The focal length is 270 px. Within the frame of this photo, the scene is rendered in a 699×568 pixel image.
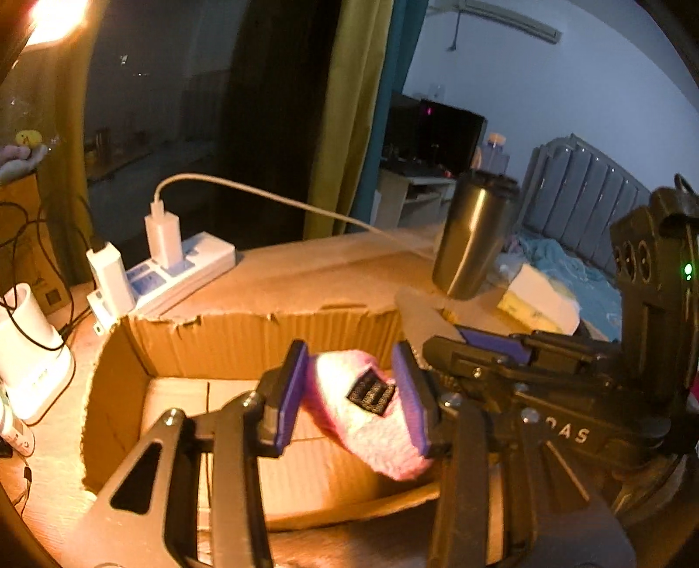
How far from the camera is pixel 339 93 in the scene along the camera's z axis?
639 millimetres

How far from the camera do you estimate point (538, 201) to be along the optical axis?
4.951 feet

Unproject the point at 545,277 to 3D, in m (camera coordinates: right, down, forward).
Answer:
(0.283, -0.007, 0.308)

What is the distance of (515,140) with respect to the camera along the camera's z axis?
1426mm

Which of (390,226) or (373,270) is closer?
(373,270)

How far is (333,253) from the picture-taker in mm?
390

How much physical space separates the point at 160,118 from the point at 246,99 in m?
0.241

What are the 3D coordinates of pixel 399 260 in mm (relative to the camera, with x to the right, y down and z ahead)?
(79, -33, 404)

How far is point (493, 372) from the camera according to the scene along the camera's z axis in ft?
0.366

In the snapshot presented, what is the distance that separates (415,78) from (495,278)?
1845 millimetres

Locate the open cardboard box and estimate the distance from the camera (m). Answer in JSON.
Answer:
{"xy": [245, 336], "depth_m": 0.169}

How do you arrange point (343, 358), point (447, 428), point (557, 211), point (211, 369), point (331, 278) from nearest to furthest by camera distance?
point (447, 428)
point (343, 358)
point (211, 369)
point (331, 278)
point (557, 211)

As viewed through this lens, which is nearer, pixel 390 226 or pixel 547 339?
pixel 547 339

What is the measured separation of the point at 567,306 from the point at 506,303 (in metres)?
0.094

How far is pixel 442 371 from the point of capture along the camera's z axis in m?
0.147

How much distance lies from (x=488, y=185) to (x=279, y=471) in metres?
0.331

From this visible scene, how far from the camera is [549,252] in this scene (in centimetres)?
127.2

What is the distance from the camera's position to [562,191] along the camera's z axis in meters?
1.381

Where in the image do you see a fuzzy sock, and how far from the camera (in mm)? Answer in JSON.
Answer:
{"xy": [371, 414], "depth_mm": 97}
